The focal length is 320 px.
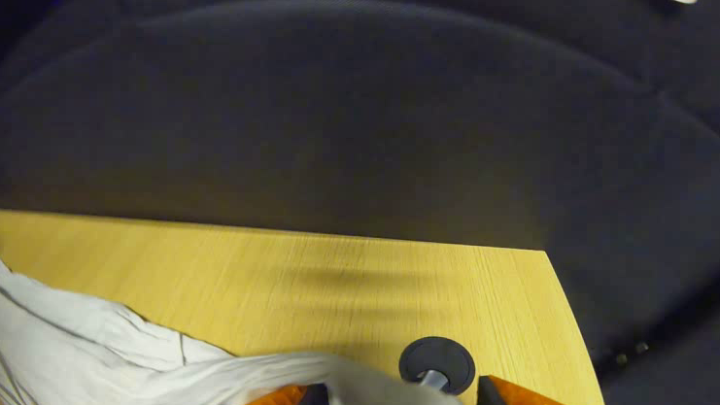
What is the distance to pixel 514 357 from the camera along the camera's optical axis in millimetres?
205

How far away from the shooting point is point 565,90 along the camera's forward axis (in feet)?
0.525

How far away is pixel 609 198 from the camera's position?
221 millimetres

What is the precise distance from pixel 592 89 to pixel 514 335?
0.236m

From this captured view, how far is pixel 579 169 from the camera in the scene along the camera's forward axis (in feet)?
0.673

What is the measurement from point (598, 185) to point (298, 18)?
0.271 m

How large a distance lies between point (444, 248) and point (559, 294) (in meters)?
0.143

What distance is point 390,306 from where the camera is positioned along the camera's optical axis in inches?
10.00

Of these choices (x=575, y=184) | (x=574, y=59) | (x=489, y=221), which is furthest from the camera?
(x=489, y=221)

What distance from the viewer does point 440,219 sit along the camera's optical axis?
28.4 cm

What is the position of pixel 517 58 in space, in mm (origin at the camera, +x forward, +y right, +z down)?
(152, 89, -103)

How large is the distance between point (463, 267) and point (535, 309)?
90 millimetres

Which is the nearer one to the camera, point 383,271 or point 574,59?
point 574,59

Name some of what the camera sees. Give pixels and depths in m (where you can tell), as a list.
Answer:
- trousers (99, 365)
- desk (323, 288): 0.271 m
- round dark grommet (437, 362)

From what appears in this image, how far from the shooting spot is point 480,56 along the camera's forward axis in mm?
158

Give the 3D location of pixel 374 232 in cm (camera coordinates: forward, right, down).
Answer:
(31.1, 1.5, 3.4)

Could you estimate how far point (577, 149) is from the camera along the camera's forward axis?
19.2 centimetres

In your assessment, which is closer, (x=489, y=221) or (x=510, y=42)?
(x=510, y=42)
